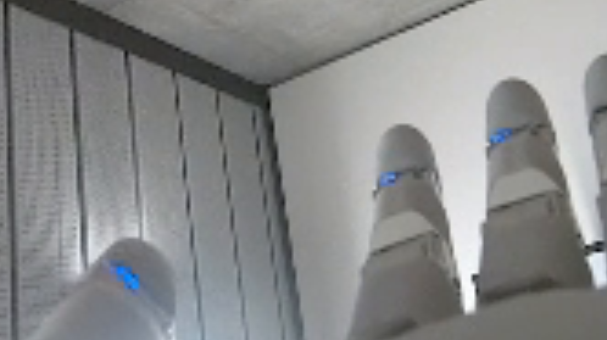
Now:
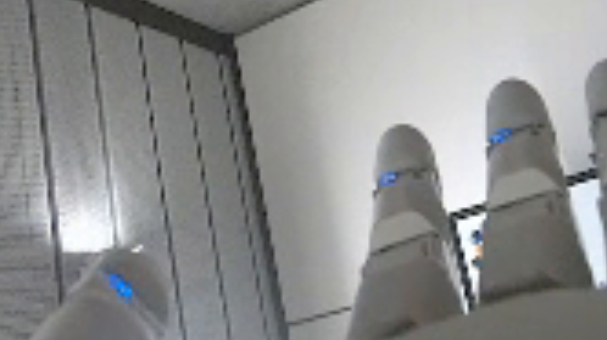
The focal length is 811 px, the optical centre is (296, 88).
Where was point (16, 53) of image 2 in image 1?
[57, 95]
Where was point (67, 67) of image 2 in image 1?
[105, 111]
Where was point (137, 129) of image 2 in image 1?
[168, 172]
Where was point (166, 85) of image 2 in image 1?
[199, 132]
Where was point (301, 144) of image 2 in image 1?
[330, 196]
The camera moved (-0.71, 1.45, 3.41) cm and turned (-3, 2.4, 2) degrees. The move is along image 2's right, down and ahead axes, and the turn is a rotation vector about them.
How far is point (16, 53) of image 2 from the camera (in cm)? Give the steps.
In image 1: (57, 95)
Lens distortion: small
Corrected for the turn = (57, 95) rotated by (3, -2.4, -2) degrees = (19, 61)
Disparity in y = 61 - 53 = 8 px, too small to triangulate
Depth ~ 182.8 cm
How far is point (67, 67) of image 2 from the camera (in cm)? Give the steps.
In image 1: (105, 111)
Lens distortion: small
Corrected for the turn = (105, 111) rotated by (3, -2.4, -2) degrees = (69, 76)
Disparity in y = 76 - 67 = 9 px, too small to triangulate
Depth ~ 196.0 cm
